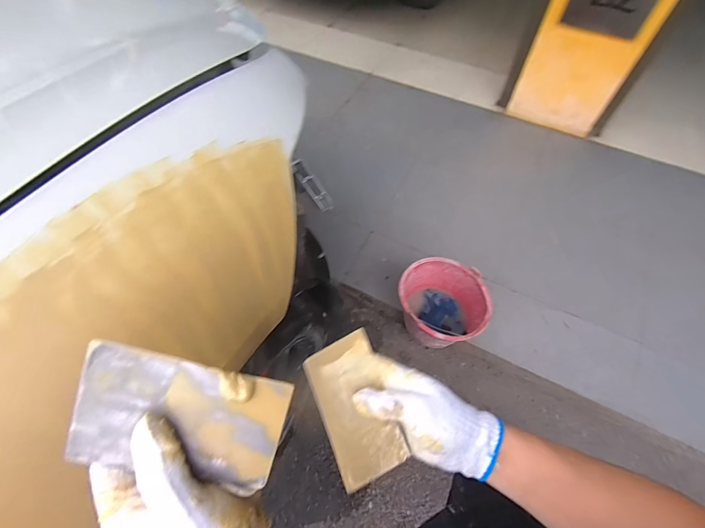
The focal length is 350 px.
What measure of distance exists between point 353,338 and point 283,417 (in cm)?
13.4

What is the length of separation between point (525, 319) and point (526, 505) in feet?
3.936

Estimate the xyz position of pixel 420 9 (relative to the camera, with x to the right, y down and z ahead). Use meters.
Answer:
(0.416, -1.552, 2.157)

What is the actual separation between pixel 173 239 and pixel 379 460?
350mm

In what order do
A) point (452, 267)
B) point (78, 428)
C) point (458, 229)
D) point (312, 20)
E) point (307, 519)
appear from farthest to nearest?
point (312, 20), point (458, 229), point (452, 267), point (307, 519), point (78, 428)

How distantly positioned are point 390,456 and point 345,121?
1892 mm

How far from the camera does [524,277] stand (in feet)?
5.001

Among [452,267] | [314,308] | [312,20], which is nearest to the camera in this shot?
[314,308]

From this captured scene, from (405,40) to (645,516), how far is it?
96.51 inches

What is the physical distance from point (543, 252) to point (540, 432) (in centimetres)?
73.0

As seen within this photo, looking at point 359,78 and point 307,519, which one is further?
point 359,78

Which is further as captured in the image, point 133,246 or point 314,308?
point 314,308

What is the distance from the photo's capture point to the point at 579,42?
1501 millimetres

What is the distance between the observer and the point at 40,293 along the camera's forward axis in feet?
1.168

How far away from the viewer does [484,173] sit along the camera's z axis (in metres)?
1.687

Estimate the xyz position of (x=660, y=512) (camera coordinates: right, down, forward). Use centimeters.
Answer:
(26.5, 21.4, 30.4)

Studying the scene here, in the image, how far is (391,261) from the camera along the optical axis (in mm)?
1490

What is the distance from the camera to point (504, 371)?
1.288 meters

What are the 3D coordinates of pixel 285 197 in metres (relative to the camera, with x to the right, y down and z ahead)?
(-0.108, -0.108, 0.575)

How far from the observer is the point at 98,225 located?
0.396 m

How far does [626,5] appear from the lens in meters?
1.353

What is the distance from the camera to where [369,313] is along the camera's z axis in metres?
1.436

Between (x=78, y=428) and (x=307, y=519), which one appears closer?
(x=78, y=428)
